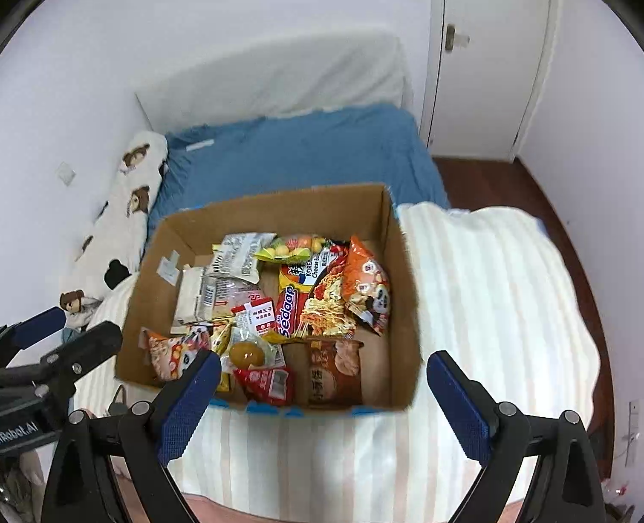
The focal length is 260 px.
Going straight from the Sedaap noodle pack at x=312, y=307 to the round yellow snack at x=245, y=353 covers 4.2 inches.
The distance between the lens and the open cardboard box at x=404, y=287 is 10.9 inches.
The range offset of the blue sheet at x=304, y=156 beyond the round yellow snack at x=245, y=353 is 28.9 inches.
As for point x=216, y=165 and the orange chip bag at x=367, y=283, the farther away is point x=216, y=165.
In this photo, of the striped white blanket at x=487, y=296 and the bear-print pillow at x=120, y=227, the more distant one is the bear-print pillow.
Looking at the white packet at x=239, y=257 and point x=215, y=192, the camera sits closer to the white packet at x=239, y=257.
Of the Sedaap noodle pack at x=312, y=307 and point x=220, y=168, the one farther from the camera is point x=220, y=168.
